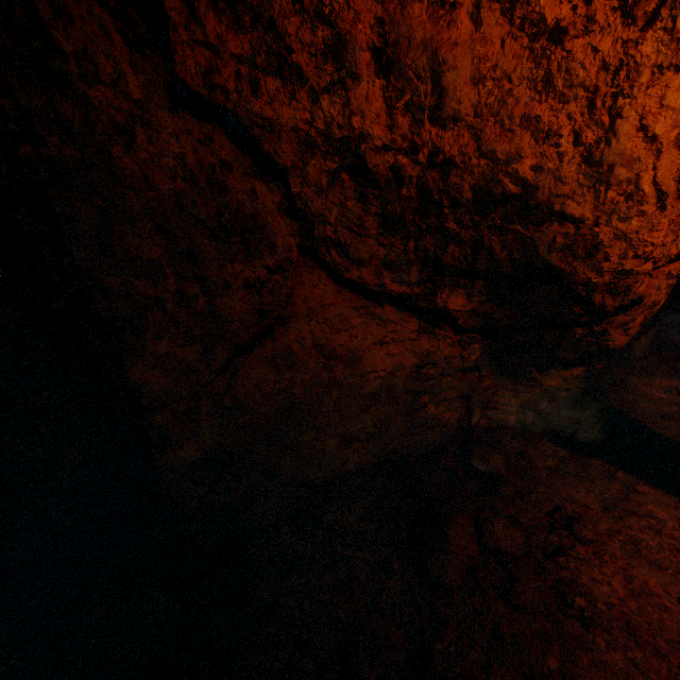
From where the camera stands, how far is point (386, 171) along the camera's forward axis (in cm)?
155

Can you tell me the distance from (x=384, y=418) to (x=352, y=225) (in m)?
1.51

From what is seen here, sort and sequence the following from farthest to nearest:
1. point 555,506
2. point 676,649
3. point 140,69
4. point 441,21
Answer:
1. point 555,506
2. point 676,649
3. point 140,69
4. point 441,21

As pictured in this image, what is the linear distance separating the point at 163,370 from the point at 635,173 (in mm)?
2536

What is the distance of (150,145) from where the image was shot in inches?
58.9

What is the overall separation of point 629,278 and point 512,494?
1651 millimetres

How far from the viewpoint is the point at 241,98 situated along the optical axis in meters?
1.40

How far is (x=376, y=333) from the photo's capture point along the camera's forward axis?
89.4 inches

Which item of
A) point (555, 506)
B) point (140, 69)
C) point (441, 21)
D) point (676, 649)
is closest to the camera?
point (441, 21)

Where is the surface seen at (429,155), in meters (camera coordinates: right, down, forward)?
(0.40, -0.83, 1.53)

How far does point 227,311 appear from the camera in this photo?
1.96 m

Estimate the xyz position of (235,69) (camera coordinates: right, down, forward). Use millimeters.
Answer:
(-412, -1064, 1338)

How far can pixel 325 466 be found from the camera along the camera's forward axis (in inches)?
102

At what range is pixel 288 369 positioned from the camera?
7.29 ft

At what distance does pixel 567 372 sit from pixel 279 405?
2.11 metres

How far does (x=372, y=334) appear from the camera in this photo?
2270 millimetres

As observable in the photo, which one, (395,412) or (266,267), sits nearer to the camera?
(266,267)

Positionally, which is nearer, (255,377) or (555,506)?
(255,377)

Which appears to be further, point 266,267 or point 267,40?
point 266,267

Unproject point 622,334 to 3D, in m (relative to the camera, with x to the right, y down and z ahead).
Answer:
(1.79, -0.04, 2.16)

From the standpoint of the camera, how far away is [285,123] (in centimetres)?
145

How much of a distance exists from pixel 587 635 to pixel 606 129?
243 centimetres

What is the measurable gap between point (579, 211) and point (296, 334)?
1.60 metres
